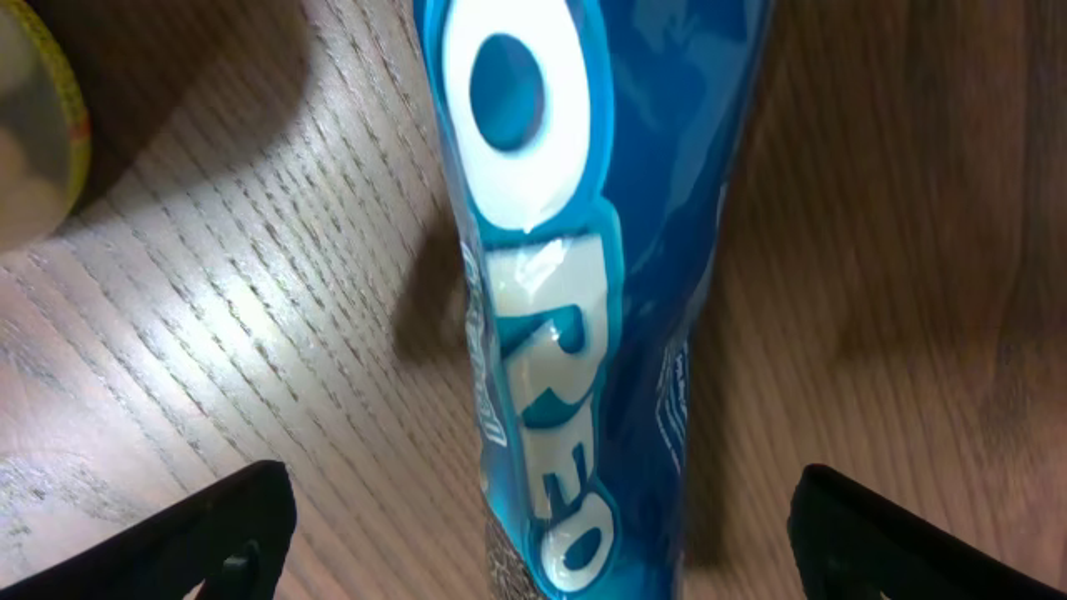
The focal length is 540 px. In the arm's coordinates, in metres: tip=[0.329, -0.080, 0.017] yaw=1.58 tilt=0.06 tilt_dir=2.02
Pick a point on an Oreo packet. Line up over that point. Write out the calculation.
Oreo packet: at (591, 90)
Spot straight below the gripper: (532, 492)
Error right in the picture ≈ 0.006 m
Error up in the picture ≈ 0.067 m
Picture right, in the arm's axes = (cos(yaw), sin(yaw)) = (cos(1.58), sin(1.58)) = (-0.009, 1.000)
Picture up, in the arm's axes = (-sin(yaw), cos(yaw)) = (-1.000, -0.009)
Move = error right * picture right + error up * picture up = 0.006 * (-0.009, 1.000) + 0.067 * (-1.000, -0.009) = (-0.067, 0.005) m
Target = tip + move = (0.329, -0.080) + (-0.067, 0.005) = (0.262, -0.075) m
Distance to move = sqrt((-0.067)^2 + 0.005^2) = 0.067 m
Lined up before moving (within 0.02 m)? 0.067 >= 0.02, so no
